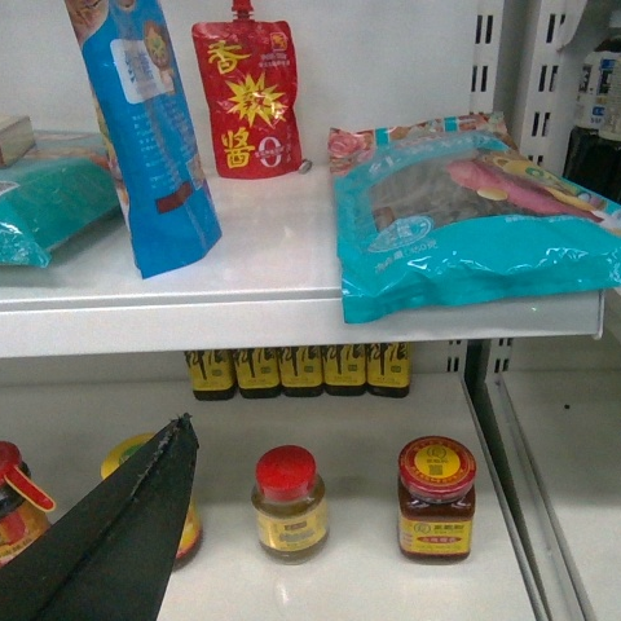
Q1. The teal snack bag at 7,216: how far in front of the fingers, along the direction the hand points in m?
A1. Approx. 0.234m

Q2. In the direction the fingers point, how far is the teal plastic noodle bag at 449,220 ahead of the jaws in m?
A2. Approx. 0.233m

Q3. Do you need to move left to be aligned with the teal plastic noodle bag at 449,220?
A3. Nope

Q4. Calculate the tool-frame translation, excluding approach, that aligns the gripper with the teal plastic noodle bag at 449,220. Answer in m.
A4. Right 0.049m and down 0.039m

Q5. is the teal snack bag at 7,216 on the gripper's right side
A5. Nope

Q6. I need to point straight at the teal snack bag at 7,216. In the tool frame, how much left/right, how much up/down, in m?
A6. Left 0.224m and down 0.035m

